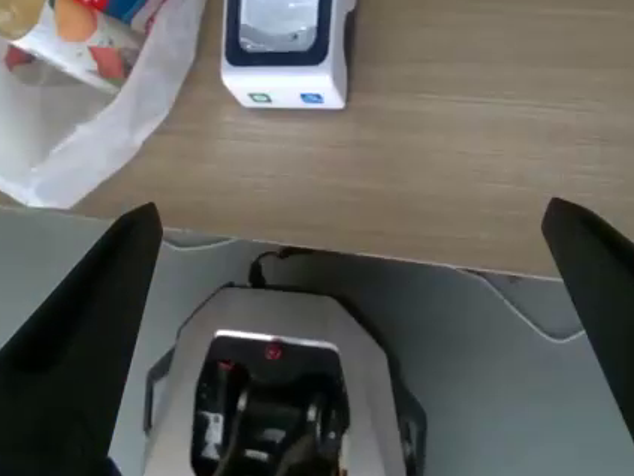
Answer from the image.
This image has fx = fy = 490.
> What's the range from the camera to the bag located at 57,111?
0.464 meters
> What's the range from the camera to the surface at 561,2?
0.380 meters
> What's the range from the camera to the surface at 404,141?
0.396 meters
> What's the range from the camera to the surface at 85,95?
0.471 meters
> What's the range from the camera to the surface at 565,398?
1.025 meters
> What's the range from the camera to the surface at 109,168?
0.446 meters
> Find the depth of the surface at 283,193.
0.415 meters
